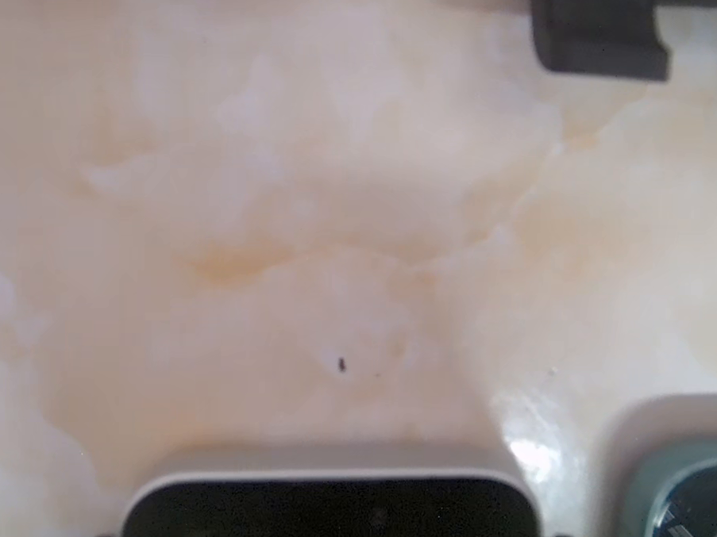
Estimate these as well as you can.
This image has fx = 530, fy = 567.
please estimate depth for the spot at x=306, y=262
3.6 inches
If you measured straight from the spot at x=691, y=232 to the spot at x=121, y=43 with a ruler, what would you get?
4.0 inches
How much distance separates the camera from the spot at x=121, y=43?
3.2 inches
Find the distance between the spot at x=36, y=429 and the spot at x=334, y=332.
2.1 inches
